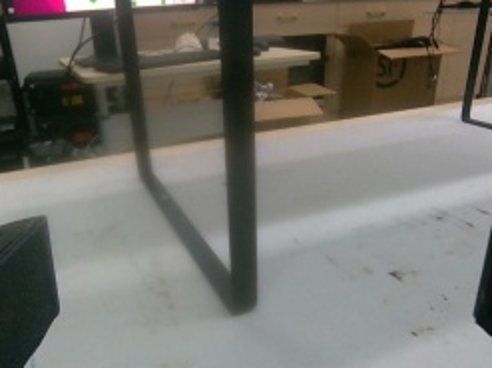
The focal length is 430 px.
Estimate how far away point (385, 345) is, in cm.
17.3
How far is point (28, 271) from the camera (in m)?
0.08
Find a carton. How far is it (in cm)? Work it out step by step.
Pixel: (391, 76)
Edge pixels: (345, 70), (438, 65)
Size in the image = √((438 - 345)² + (70 - 65)²) = 93 px
Physical size ≈ 48.4 cm
Depth = focal length × physical size / size in the image = 430 × 48.4 / 93 = 223.8 cm
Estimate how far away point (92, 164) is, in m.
0.39
